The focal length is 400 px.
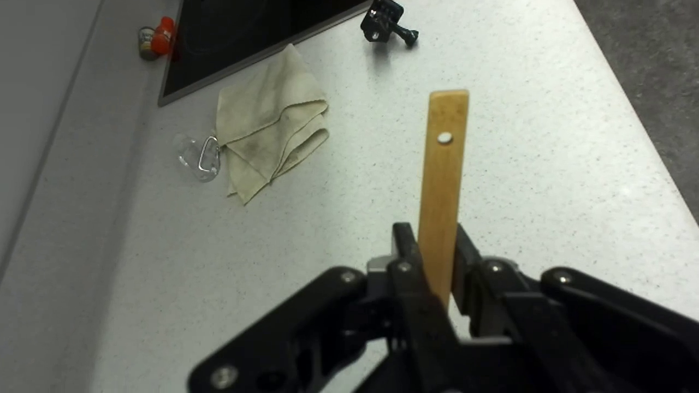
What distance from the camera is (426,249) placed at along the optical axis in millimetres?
142

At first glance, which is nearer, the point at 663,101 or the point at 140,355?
the point at 140,355

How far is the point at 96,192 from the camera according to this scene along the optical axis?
564 millimetres

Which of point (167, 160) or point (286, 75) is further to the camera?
point (167, 160)

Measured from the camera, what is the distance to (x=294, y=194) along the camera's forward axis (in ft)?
1.408

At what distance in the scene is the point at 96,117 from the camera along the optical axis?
1.965ft

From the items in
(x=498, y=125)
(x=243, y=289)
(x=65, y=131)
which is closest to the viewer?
(x=498, y=125)

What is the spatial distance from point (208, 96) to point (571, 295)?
0.573 m

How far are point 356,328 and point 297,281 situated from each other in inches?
10.55

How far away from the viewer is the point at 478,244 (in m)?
0.320

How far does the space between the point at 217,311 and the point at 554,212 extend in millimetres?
326

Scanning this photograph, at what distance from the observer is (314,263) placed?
1.247 ft

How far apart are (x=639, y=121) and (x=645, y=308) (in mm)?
262

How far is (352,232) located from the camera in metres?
0.377

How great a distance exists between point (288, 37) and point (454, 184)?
49.1cm

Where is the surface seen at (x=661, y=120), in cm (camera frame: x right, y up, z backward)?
(81.6, 20.0, -105.6)

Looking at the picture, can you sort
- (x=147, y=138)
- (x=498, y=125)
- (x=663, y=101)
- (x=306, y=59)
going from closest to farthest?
1. (x=498, y=125)
2. (x=306, y=59)
3. (x=147, y=138)
4. (x=663, y=101)

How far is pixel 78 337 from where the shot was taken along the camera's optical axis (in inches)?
19.15

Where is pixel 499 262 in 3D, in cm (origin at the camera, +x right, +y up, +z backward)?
(4.8, -2.1, -12.9)

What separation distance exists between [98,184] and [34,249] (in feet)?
0.385

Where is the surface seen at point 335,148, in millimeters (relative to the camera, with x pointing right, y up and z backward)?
(-17, 52, -432)

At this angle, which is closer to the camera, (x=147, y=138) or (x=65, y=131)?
(x=65, y=131)

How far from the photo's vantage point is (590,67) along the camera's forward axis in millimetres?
342
